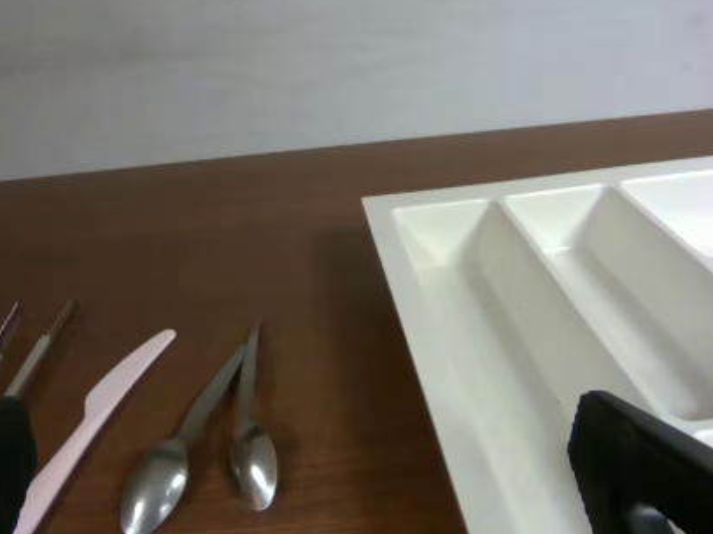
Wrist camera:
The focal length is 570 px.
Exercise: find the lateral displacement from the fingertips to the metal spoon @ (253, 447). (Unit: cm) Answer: 2.7 centimeters to the left.
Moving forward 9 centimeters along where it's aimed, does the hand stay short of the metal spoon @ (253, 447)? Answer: Yes.
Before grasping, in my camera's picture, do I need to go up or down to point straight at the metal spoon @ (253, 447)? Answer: Down.
